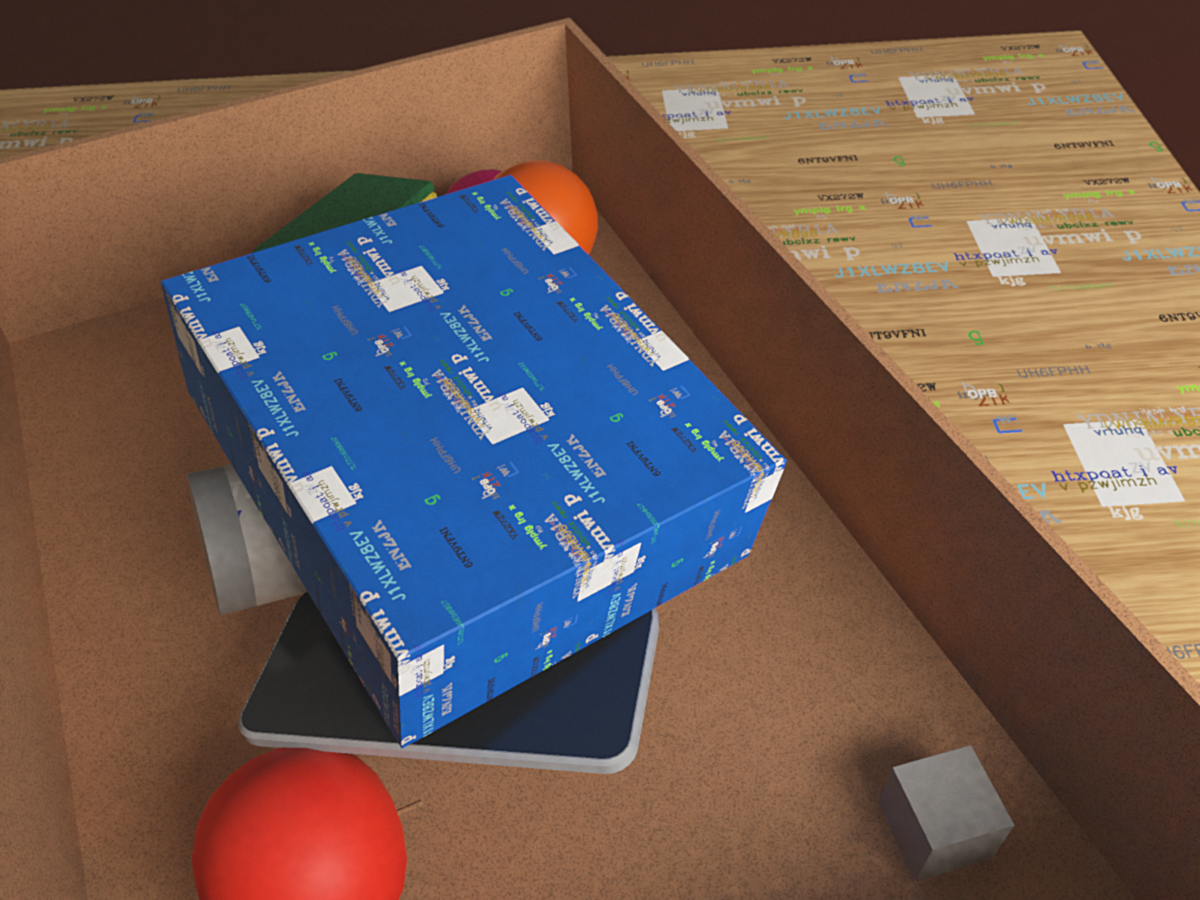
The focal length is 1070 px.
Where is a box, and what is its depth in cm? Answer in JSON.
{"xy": [466, 442], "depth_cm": 38.8}
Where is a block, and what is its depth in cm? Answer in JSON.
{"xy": [944, 813], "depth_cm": 42.3}
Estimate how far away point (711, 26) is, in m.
2.539
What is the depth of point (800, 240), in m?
0.725
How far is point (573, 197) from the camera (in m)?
0.569
